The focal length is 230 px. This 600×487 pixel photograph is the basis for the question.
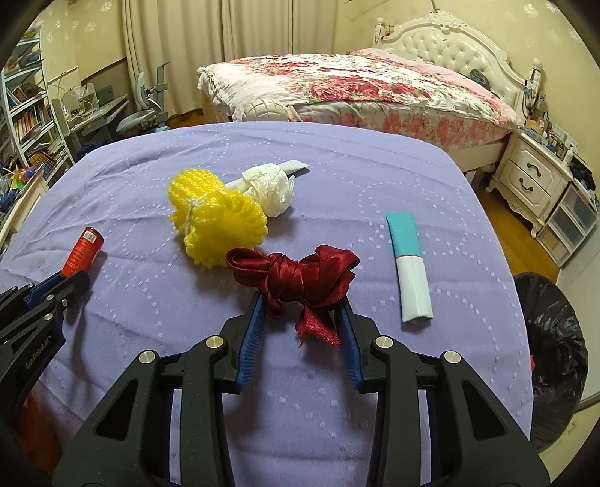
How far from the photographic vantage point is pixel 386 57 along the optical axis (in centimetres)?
147.3

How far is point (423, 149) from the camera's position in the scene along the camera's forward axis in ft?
0.88

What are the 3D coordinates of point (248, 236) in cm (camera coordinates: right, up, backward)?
(-3.1, 0.3, -13.5)

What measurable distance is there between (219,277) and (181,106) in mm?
2828

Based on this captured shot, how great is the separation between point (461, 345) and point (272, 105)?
1.412 ft

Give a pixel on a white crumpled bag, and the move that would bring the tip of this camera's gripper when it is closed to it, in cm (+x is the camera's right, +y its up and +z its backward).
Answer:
(271, 189), offset (-2.1, 7.2, -2.5)

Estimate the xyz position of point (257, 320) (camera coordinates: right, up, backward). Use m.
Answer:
(-0.019, -0.035, -0.096)

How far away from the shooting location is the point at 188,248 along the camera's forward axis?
0.411 ft

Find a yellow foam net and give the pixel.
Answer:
[216, 221]

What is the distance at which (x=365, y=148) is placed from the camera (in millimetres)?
254

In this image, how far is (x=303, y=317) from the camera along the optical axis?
108 millimetres

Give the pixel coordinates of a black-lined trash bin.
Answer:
(553, 352)

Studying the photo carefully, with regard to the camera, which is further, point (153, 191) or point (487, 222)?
point (153, 191)

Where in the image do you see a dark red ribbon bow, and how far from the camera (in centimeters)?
[300,279], 10.8 centimeters

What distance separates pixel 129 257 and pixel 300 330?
0.15m

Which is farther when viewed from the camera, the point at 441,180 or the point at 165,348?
the point at 441,180

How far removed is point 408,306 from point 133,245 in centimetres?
21.3

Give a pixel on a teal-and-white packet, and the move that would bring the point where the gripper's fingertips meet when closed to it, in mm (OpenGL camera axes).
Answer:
[410,262], offset (70, 23, -9)

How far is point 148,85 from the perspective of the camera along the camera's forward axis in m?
1.63

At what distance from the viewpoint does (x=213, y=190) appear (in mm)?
127

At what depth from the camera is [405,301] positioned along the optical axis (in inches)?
4.84

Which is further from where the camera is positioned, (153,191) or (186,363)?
(153,191)

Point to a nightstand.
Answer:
(533, 184)
